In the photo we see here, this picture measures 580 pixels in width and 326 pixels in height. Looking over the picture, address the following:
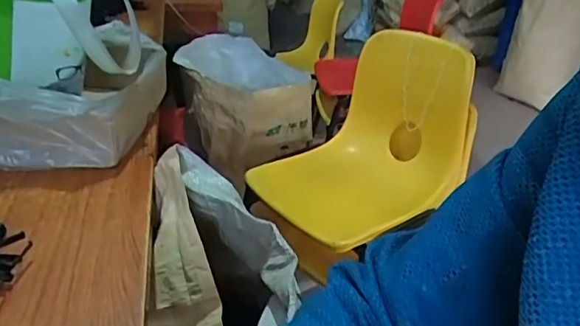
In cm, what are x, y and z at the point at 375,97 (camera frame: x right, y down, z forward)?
(18.8, -14.3, 114.1)

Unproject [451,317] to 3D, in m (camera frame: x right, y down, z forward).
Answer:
(0.095, 0.091, 0.307)

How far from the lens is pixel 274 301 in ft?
1.94

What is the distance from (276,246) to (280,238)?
0.02 meters

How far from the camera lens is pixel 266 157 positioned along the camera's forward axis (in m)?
1.33

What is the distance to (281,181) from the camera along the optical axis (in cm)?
109.4

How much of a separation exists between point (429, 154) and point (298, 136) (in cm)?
39.0

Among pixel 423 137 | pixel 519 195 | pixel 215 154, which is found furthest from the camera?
pixel 215 154

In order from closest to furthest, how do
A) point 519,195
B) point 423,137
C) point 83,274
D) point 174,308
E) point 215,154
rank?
point 519,195, point 83,274, point 174,308, point 423,137, point 215,154

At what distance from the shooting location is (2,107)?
64.3cm

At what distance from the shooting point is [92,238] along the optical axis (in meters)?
0.56

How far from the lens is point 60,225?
1.883 ft

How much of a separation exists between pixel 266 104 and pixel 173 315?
2.270ft

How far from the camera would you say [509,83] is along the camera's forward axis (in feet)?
7.30

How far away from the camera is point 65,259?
0.52 meters

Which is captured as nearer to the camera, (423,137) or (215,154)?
(423,137)

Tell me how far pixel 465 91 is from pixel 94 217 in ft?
2.21

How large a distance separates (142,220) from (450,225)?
0.39m

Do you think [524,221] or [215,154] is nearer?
[524,221]

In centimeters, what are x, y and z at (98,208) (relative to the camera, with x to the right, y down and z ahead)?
(-22.1, 5.2, 60.3)

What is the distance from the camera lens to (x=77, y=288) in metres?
0.49

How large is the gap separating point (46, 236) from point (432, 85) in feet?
2.47

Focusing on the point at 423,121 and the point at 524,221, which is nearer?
the point at 524,221
